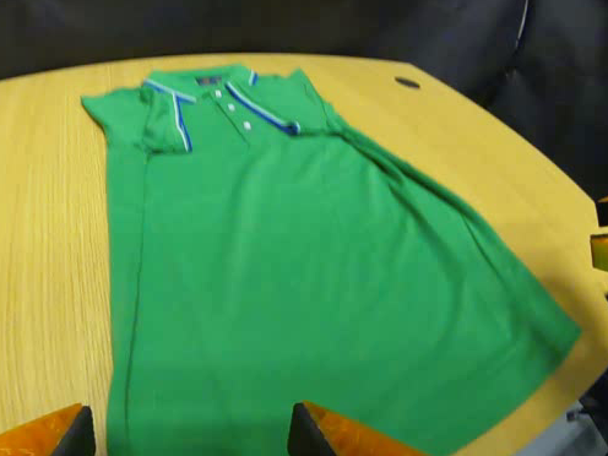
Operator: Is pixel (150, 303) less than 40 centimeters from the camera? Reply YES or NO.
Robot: YES
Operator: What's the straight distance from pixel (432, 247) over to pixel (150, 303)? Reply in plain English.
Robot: The Euclidean distance from pixel (432, 247) to pixel (150, 303) measures 22 centimeters.
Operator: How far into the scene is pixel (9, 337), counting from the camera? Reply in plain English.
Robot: Pixel (9, 337) lies at roughly 17 centimeters from the camera.
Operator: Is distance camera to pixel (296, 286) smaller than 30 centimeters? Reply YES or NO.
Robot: YES
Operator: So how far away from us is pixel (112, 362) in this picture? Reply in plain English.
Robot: The range from the camera to pixel (112, 362) is 18 centimeters.
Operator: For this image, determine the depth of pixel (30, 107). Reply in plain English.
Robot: From the viewpoint of this photo, pixel (30, 107) is 40 centimeters away.
